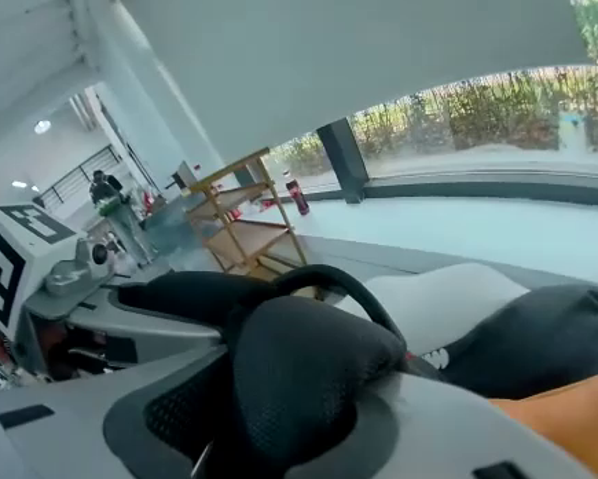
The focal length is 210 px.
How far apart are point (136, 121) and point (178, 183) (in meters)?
1.157

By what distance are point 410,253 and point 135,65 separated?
2.193 meters

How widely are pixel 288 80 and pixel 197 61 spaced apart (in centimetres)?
72.3

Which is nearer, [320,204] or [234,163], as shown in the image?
[234,163]

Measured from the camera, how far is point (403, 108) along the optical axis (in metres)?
0.717

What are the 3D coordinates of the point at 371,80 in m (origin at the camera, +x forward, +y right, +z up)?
(0.568, 0.249, 0.489)

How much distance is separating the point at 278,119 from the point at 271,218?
67.4 centimetres

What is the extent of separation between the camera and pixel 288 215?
4.194 feet

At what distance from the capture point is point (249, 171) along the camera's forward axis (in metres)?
1.752

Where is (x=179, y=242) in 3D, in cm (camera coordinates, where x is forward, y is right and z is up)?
(137.5, -88.4, -2.3)

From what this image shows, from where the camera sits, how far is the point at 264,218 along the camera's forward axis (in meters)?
1.488

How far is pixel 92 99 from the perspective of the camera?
3.507m

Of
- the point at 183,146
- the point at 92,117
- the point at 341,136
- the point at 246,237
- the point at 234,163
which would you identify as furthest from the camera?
the point at 92,117

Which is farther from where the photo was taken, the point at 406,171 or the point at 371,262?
the point at 406,171

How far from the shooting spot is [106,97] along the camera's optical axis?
1917 mm

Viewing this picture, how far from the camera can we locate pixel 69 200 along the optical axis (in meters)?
4.400

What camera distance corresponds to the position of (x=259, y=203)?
1.835 m

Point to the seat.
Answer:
[454, 296]
